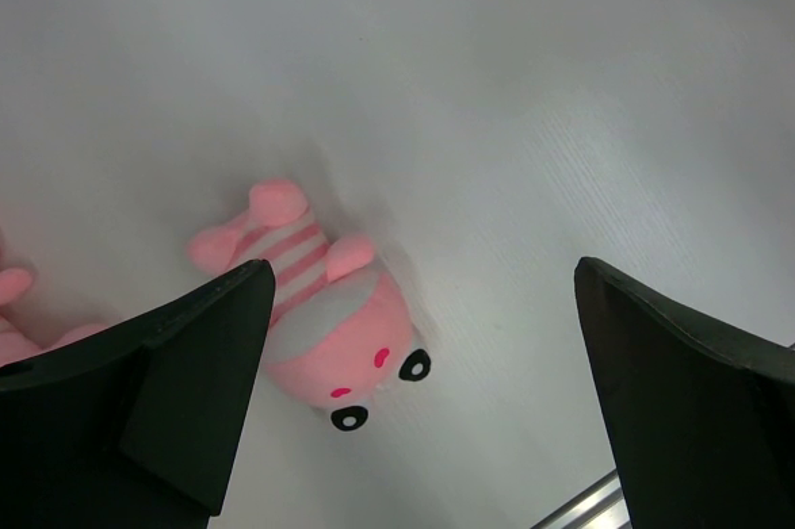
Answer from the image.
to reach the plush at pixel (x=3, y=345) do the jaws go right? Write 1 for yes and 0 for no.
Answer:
0
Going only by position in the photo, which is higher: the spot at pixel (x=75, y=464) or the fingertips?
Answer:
the fingertips
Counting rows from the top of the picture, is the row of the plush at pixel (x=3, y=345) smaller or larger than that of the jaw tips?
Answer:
larger
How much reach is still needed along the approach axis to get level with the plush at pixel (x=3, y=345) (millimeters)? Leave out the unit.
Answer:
83
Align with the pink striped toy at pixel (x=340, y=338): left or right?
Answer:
left
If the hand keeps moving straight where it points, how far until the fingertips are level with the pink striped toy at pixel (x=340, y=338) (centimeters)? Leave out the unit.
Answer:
8.8
